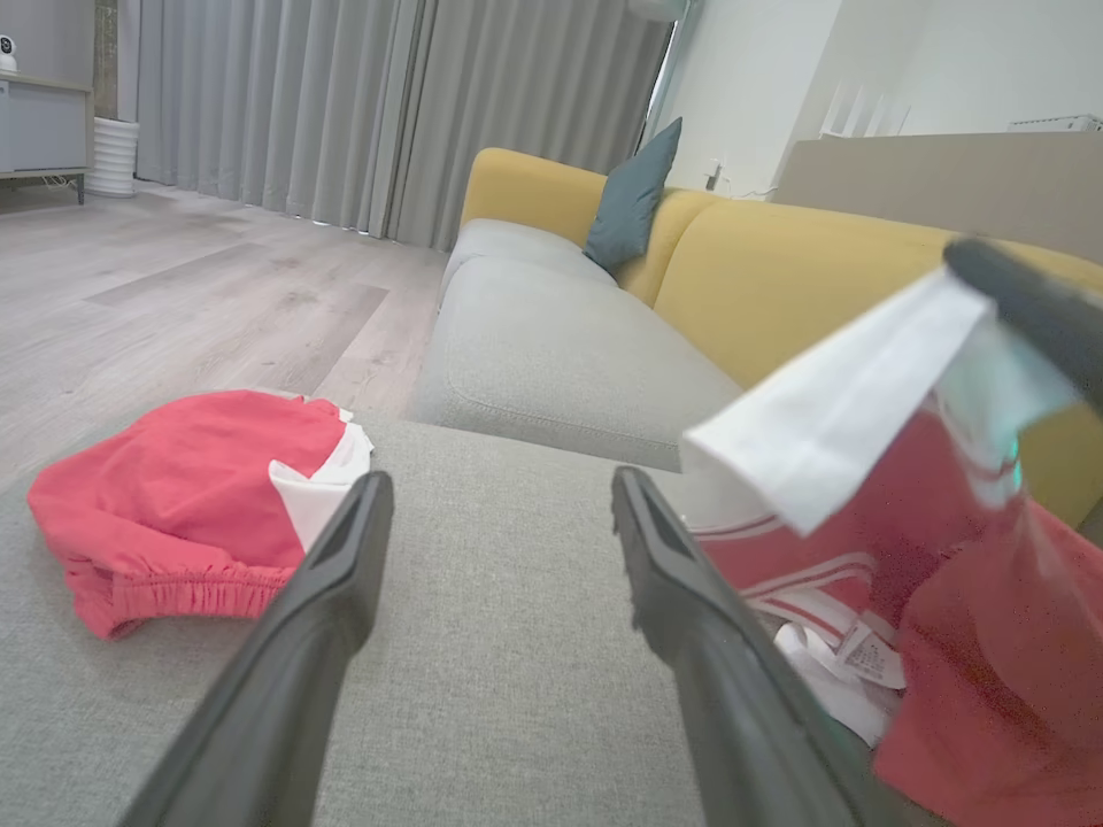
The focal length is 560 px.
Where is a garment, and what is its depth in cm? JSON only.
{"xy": [174, 538], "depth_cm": 25.5}
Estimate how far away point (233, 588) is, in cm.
23.5
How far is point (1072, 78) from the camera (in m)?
1.117
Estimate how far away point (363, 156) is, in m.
3.435
